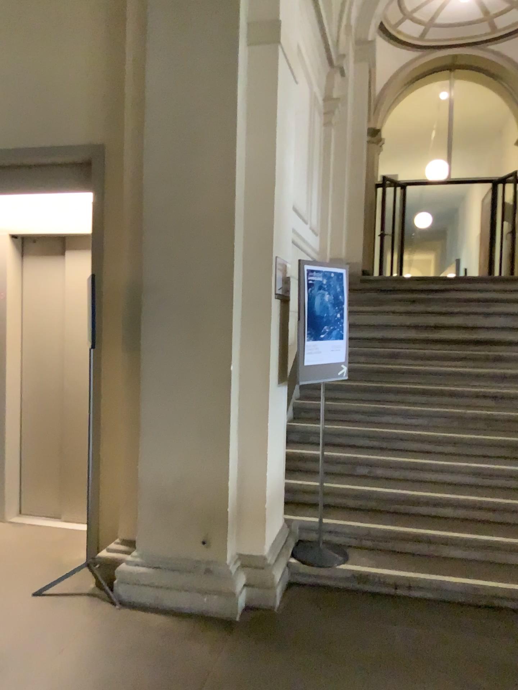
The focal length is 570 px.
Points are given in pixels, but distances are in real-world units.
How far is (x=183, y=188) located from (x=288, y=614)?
237cm

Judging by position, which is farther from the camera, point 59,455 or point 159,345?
point 59,455

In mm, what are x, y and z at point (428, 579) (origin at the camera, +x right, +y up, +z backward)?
(982, -1391, -3289)

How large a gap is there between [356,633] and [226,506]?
0.91 m

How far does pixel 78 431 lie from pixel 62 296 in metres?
1.04

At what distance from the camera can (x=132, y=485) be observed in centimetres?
337

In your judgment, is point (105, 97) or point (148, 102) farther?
point (105, 97)

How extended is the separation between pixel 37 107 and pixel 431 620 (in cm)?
392

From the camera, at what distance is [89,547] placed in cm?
374

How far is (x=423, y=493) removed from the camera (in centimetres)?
392

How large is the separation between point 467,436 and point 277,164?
2.56 meters

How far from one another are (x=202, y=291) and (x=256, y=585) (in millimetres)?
1644

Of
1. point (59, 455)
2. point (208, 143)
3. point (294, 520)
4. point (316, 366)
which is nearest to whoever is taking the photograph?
point (208, 143)

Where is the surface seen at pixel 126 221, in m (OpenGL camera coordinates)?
(-0.80, 0.71, -3.48)

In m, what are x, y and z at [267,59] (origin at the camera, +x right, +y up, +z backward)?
(0.05, 1.54, -3.16)

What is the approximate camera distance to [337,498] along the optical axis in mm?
3977

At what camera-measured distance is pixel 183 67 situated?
10.2 ft

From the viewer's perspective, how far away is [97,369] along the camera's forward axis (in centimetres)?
377

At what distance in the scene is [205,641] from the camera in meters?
2.79

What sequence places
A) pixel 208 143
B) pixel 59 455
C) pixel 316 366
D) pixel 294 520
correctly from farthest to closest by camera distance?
pixel 59 455
pixel 294 520
pixel 316 366
pixel 208 143

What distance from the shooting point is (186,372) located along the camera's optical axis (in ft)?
10.3

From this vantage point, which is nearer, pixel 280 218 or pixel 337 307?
pixel 280 218

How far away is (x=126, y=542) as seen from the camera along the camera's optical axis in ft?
11.1
